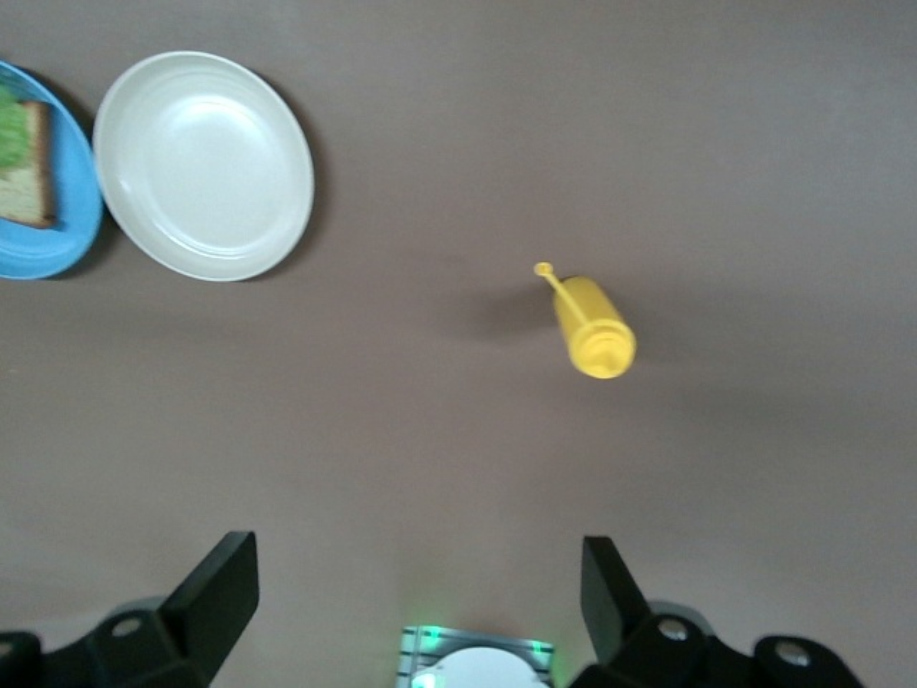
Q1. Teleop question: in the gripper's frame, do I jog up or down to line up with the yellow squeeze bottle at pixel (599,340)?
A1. In the end effector's frame, the vertical direction toward the yellow squeeze bottle at pixel (599,340) is up.

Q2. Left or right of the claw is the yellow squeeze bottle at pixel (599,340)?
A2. It's right for the yellow squeeze bottle at pixel (599,340).

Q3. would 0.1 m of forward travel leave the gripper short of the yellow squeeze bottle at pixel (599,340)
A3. Yep.

